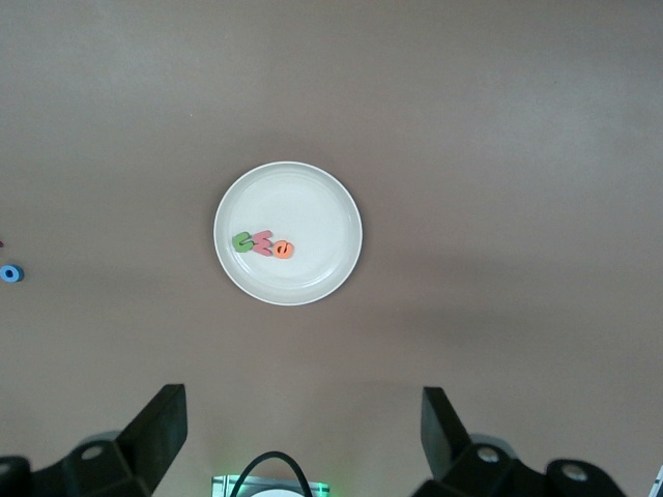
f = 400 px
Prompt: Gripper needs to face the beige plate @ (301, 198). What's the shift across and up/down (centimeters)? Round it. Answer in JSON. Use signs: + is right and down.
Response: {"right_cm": -3, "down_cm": -9}

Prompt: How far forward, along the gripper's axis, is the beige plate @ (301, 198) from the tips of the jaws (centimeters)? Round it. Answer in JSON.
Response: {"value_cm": 40}

